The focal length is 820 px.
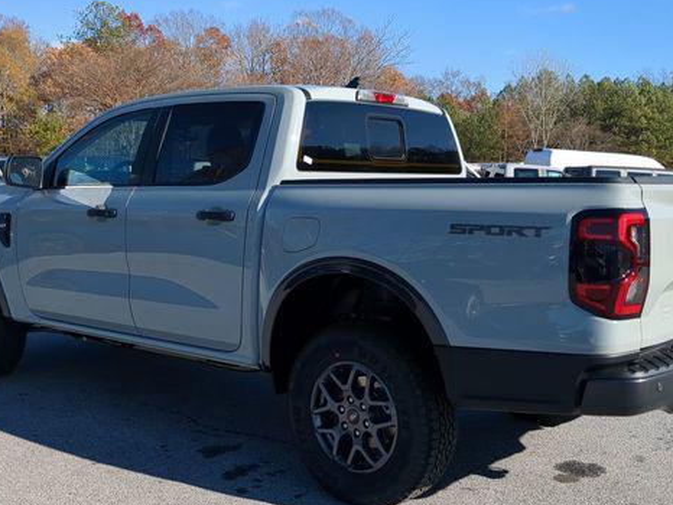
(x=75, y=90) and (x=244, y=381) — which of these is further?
(x=75, y=90)

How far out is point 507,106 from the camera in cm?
6142

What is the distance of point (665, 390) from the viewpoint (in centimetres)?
323

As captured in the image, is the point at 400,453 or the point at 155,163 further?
the point at 155,163

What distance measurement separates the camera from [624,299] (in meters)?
3.07

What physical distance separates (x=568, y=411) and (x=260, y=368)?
162 cm

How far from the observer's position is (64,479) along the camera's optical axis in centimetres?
407

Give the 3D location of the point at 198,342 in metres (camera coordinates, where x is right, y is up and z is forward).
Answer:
(-0.74, -0.49, 4.40)

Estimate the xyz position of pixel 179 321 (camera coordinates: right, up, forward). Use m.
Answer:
(-0.85, -0.37, 4.45)

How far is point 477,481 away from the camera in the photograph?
4.10 meters

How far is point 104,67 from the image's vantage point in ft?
133

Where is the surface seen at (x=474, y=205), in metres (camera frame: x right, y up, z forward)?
(0.56, 0.19, 3.31)

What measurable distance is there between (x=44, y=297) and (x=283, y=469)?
211 centimetres

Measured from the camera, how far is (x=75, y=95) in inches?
1676

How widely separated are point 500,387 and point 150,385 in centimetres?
325

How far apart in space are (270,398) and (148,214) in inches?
66.7

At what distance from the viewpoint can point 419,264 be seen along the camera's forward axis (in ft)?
11.3

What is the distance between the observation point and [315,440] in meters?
3.88

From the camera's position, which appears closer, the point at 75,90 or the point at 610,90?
the point at 75,90

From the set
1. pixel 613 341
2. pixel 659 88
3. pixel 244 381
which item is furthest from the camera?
pixel 659 88

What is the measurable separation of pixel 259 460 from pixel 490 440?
53.2 inches

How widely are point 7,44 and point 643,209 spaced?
78455 mm

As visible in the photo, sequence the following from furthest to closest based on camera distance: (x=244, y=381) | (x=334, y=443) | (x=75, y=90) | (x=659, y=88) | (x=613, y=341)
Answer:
(x=659, y=88), (x=75, y=90), (x=244, y=381), (x=334, y=443), (x=613, y=341)
